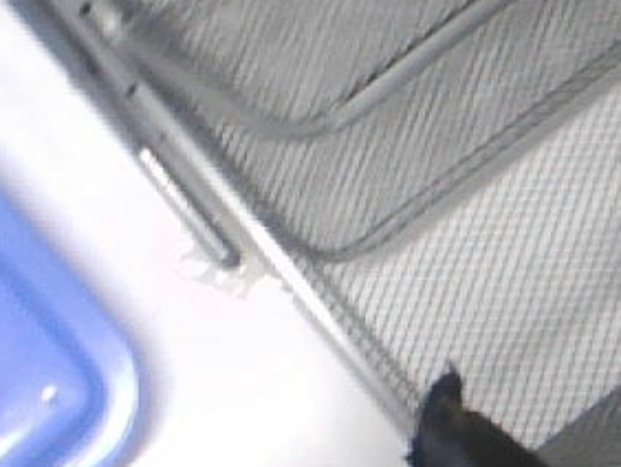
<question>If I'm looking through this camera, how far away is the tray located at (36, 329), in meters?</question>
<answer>0.402 m from the camera.</answer>
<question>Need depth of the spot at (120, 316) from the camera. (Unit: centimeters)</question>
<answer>It's about 40.8 cm away.</answer>
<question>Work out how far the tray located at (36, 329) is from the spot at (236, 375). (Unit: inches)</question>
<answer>My estimate is 3.1 in.</answer>
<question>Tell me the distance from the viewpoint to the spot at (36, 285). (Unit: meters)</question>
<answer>I'd estimate 0.378 m.</answer>
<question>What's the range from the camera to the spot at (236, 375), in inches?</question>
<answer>It's 15.9 in away.</answer>
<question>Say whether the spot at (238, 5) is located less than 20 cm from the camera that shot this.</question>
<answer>no</answer>
